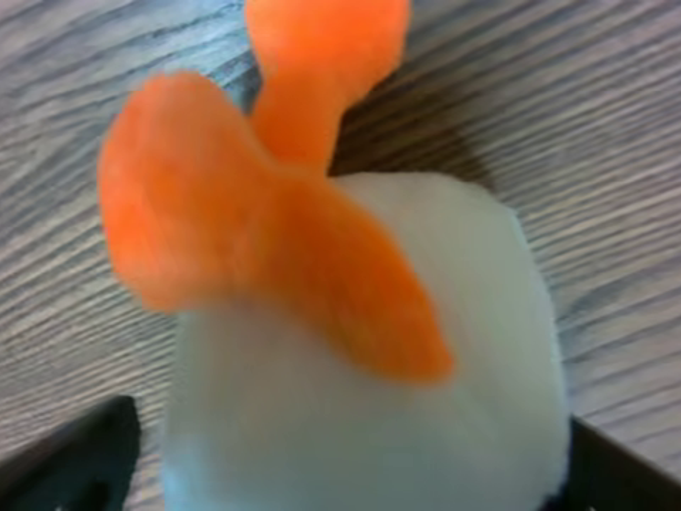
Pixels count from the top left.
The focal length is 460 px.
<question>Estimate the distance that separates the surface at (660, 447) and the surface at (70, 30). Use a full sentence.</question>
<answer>Taking depth into account, the surface at (660, 447) and the surface at (70, 30) are 21.3 cm apart.</answer>
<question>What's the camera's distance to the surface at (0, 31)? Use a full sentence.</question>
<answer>The camera depth at the surface at (0, 31) is 10.1 cm.</answer>
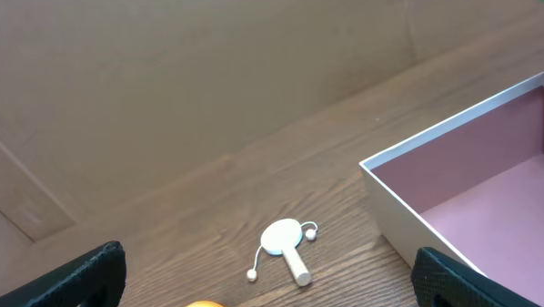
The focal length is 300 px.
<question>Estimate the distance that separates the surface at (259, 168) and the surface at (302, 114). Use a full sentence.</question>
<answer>Taking depth into account, the surface at (259, 168) and the surface at (302, 114) are 17.3 cm apart.</answer>
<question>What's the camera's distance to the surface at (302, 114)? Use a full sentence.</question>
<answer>The camera depth at the surface at (302, 114) is 61.4 cm.</answer>
